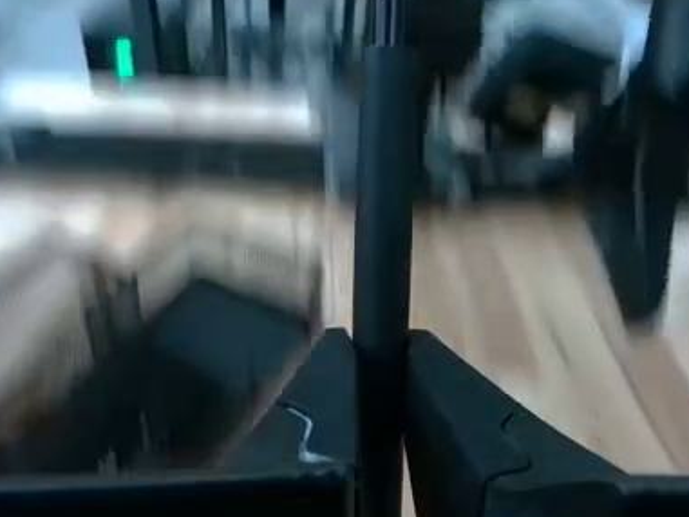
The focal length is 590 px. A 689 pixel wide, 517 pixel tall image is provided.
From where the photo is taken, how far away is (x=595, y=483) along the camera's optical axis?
39 millimetres

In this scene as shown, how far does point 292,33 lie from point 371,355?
8.659ft

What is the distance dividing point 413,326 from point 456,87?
0.647ft

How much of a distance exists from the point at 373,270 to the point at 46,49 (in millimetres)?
3104

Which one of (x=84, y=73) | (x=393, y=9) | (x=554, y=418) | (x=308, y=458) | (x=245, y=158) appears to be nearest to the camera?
(x=308, y=458)

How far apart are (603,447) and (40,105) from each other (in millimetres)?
558

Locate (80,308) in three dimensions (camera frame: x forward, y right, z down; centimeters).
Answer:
(37.6, -17.0, 3.2)

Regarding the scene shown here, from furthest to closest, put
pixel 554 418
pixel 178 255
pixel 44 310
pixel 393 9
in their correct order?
pixel 178 255 > pixel 44 310 > pixel 554 418 > pixel 393 9

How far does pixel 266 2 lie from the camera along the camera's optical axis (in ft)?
8.982

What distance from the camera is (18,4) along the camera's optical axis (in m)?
3.078

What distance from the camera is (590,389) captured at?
36.5cm

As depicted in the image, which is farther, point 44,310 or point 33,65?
point 33,65

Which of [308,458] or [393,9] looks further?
[393,9]

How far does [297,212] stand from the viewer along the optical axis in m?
0.483

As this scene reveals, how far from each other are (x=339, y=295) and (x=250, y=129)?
22.8 cm

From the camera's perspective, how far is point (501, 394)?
0.078 metres

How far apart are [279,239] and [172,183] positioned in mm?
118

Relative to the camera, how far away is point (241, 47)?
2.414 meters

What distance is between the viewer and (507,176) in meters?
0.516

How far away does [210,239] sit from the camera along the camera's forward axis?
44.5 cm

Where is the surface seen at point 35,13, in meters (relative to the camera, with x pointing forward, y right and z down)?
(3.016, -1.603, -1.270)

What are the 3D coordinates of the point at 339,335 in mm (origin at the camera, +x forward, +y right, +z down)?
(102, -1, 13)

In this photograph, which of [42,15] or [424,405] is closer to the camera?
[424,405]
